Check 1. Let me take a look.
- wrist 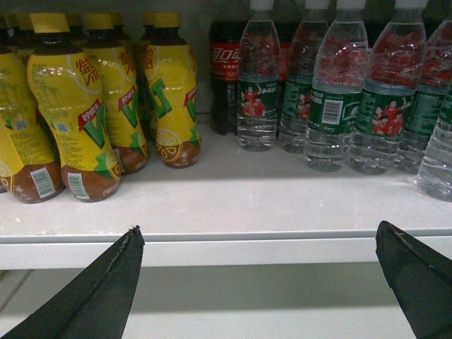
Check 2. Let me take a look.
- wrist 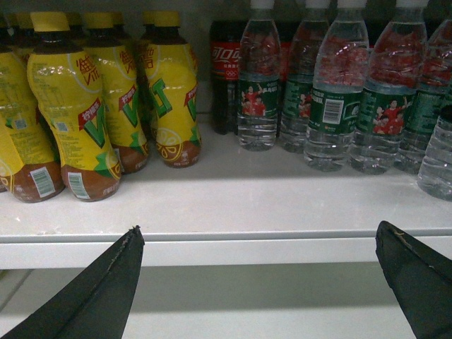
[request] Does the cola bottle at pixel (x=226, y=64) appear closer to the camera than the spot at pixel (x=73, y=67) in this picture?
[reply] no
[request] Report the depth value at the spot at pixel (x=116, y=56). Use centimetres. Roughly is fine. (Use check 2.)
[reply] approx. 33 centimetres
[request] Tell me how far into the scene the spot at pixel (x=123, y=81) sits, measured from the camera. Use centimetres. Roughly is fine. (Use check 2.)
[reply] approx. 35 centimetres
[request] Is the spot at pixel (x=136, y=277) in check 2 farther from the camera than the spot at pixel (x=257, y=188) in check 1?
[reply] no
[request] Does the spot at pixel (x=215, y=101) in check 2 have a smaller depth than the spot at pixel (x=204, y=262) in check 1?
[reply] no
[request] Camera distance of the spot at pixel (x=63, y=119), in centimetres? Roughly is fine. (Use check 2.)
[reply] approx. 29 centimetres
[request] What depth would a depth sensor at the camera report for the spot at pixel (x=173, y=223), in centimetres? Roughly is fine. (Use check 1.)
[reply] approx. 32 centimetres
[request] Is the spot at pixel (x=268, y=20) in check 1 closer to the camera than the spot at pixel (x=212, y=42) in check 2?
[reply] yes
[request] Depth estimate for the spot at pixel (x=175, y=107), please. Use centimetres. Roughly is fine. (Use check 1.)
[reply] approx. 37 centimetres
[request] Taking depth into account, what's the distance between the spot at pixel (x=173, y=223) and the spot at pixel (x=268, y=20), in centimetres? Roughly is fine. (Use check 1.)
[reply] approx. 30 centimetres
